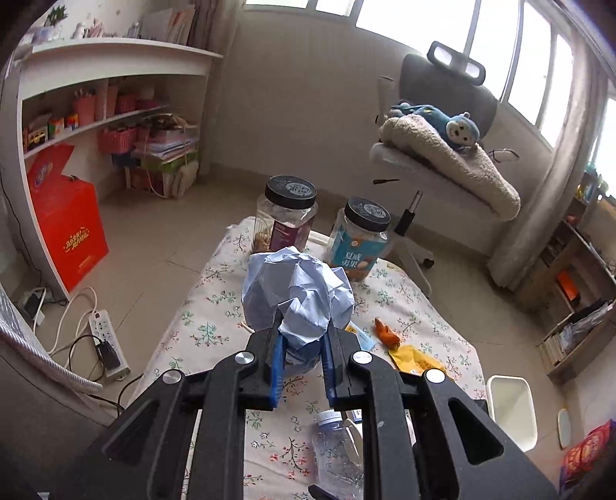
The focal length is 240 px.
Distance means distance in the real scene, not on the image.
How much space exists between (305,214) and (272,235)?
7.3 centimetres

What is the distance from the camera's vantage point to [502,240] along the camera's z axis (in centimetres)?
119.6

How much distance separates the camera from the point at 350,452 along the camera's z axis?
8.04 inches

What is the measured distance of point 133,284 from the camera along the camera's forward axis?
632 mm

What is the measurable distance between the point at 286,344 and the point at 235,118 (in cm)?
132.1

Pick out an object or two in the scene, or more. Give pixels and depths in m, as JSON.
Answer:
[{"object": "crumpled blue paper ball", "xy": [296, 292], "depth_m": 0.110}]

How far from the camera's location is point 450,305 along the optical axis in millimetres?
964

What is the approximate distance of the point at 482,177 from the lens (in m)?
0.544

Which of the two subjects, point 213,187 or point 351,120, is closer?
point 351,120

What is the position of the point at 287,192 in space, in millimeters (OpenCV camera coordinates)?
(-27, -106, 395)

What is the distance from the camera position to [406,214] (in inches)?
36.90

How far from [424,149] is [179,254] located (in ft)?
2.955

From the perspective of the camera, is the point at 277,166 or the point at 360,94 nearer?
the point at 360,94

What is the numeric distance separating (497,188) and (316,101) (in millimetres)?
928

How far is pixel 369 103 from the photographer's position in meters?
1.000

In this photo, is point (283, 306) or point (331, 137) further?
point (331, 137)

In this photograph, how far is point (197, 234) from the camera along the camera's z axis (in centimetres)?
90.8

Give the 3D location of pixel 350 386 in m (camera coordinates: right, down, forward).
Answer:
(0.016, 0.044, 0.069)
